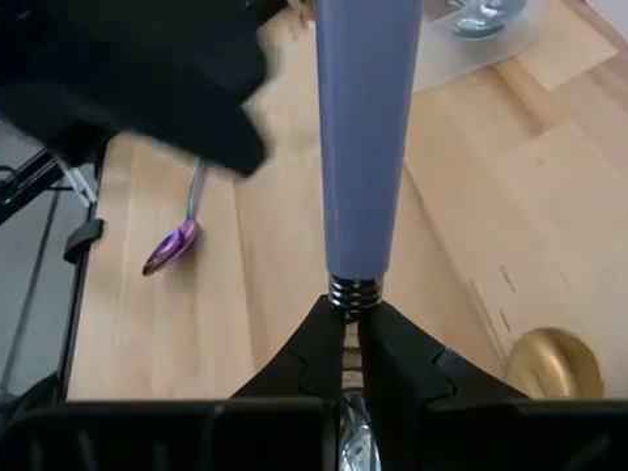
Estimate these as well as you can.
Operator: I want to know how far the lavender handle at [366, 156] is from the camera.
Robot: 7.6 cm
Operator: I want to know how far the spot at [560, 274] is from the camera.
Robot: 20.4 cm
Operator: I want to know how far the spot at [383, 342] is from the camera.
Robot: 8.0 cm
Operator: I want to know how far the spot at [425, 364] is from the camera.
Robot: 6.8 cm
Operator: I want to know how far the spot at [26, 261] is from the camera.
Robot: 217.8 cm
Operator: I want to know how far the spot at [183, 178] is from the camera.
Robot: 42.5 cm
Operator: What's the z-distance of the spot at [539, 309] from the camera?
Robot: 20.2 cm
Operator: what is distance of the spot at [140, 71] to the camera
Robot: 8.0 cm
